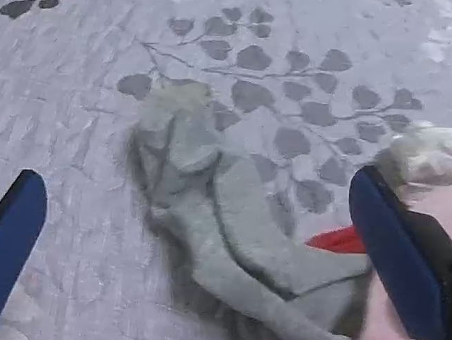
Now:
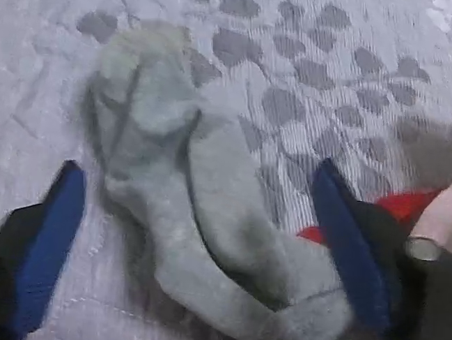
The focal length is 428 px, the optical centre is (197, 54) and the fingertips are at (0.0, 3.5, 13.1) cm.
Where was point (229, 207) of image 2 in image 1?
[246, 222]
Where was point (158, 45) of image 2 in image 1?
[185, 102]
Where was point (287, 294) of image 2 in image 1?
[294, 287]
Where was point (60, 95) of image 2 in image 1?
[110, 145]
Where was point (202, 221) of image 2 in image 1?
[226, 234]
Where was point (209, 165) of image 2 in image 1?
[229, 192]
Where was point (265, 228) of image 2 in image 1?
[276, 238]
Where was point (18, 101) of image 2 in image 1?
[75, 152]
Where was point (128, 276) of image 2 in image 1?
[172, 281]
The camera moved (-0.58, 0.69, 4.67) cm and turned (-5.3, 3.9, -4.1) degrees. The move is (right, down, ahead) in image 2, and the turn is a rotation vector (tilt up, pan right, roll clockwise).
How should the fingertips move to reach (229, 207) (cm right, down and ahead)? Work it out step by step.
In image 1: (246, 222)
Lens distortion: too large to triangulate
Depth by eye ≈ 13.0 cm
Right of the camera ≈ 1.0 cm
Down from the camera ≈ 4.8 cm
Offset = (right, down, depth) - fingertips = (1.0, 4.8, 13.0) - (0.0, 3.5, 13.1) = (1.0, 1.3, -0.1) cm
Is that point where the fingertips would close? maybe
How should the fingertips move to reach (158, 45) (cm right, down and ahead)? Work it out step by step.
In image 1: (185, 102)
Lens distortion: small
Corrected for the turn = (185, 102) rotated by (5.3, -3.9, 4.1) degrees = (154, 60)
Disparity in y = 60 - 45 = 15 px
Pixels from centre = 60 - 54 = 6 px
Depth = (focal length * move down - pixels from centre * move ahead) / disparity = (428 * 0.69 - 6 * 4.67) / 15 = (295.32 - 28.02) / 15 = 267.3 / 15 = 17.8 cm
Right of the camera = (x - centre x) * depth / focal length = (158 - 197) * 17.8 / 428 = -1.6 cm
Down from the camera = (y - centre y) * depth / focal length = (45 - 54) * 17.8 / 428 = -0.4 cm
Offset = (right, down, depth) - fingertips = (-1.6, -0.4, 17.8) - (0.0, 3.5, 13.1) = (-1.6, -3.9, 4.7) cm
Is that point where the fingertips would close? no
